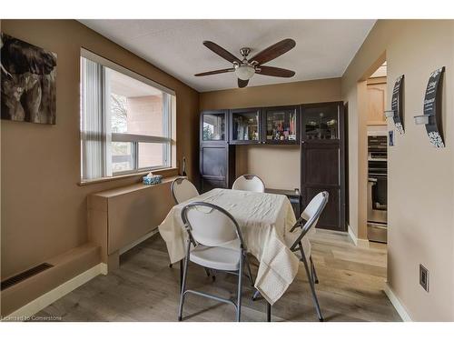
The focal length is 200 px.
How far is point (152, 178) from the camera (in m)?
2.725
